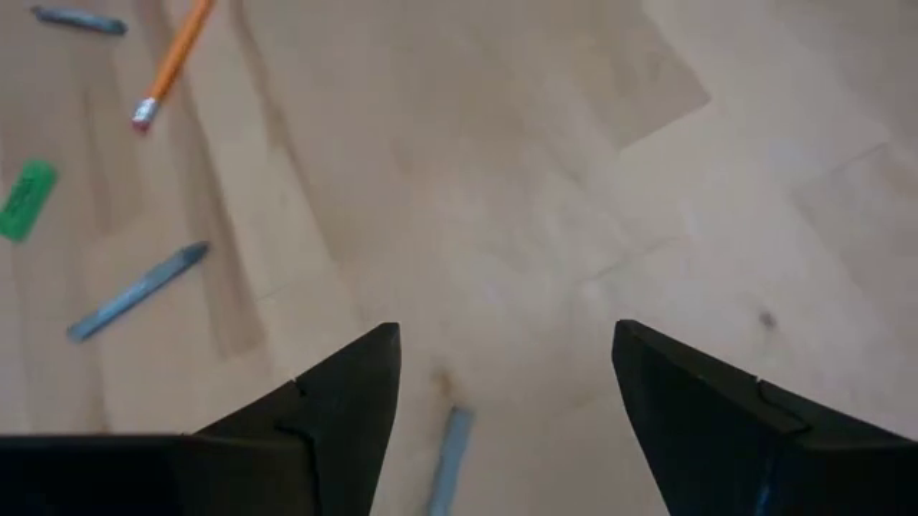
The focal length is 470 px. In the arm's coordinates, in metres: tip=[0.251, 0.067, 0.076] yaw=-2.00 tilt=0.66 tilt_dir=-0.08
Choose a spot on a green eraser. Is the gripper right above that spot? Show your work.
Green eraser: pixel (30, 192)
Going straight down, the gripper lands at: (541, 357)
Error right in the image ≈ -0.296 m
Error up in the image ≈ 0.097 m
Image right, in the arm's axes = (cos(yaw), sin(yaw)) = (cos(-2.00), sin(-2.00)) = (-0.416, -0.909)
Image up, in the arm's axes = (-sin(yaw), cos(yaw)) = (0.909, -0.416)
Move = error right × image right + error up × image up = -0.296 × (-0.416, -0.909) + 0.097 × (0.909, -0.416) = (0.211, 0.229) m
New position = tip + move = (0.251, 0.067) + (0.211, 0.229) = (0.462, 0.296) m
Length of the move = √(0.211² + 0.229²) = 0.311 m
Lined up (within 0.02 m)? 0.311 ≥ 0.02, so no
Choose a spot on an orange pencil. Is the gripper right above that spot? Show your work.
Orange pencil: pixel (169, 65)
Going straight down, the gripper lands at: (541, 357)
Error right in the image ≈ -0.216 m
Error up in the image ≈ 0.174 m
Image right, in the arm's axes = (cos(yaw), sin(yaw)) = (cos(-2.00), sin(-2.00)) = (-0.416, -0.909)
Image up, in the arm's axes = (-sin(yaw), cos(yaw)) = (0.909, -0.416)
Move = error right × image right + error up × image up = -0.216 × (-0.416, -0.909) + 0.174 × (0.909, -0.416) = (0.248, 0.124) m
New position = tip + move = (0.251, 0.067) + (0.248, 0.124) = (0.499, 0.191) m
Length of the move = √(0.248² + 0.124²) = 0.277 m
Lined up (within 0.02 m)? 0.277 ≥ 0.02, so no
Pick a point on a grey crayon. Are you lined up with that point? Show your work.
Grey crayon: pixel (164, 273)
Going straight down, the gripper lands at: (541, 357)
Error right in the image ≈ -0.194 m
Error up in the image ≈ 0.043 m
Image right, in the arm's axes = (cos(yaw), sin(yaw)) = (cos(-2.00), sin(-2.00)) = (-0.416, -0.909)
Image up, in the arm's axes = (-sin(yaw), cos(yaw)) = (0.909, -0.416)
Move = error right × image right + error up × image up = -0.194 × (-0.416, -0.909) + 0.043 × (0.909, -0.416) = (0.120, 0.158) m
New position = tip + move = (0.251, 0.067) + (0.120, 0.158) = (0.371, 0.225) m
Length of the move = √(0.120² + 0.158²) = 0.198 m
Lined up (within 0.02 m)? 0.198 ≥ 0.02, so no
